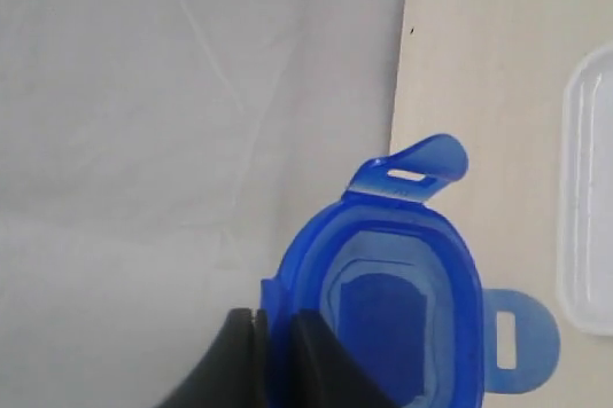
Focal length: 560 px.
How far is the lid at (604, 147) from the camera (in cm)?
37.9
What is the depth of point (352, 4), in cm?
64.8
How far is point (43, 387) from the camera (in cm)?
49.6
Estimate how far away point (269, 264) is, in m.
0.583
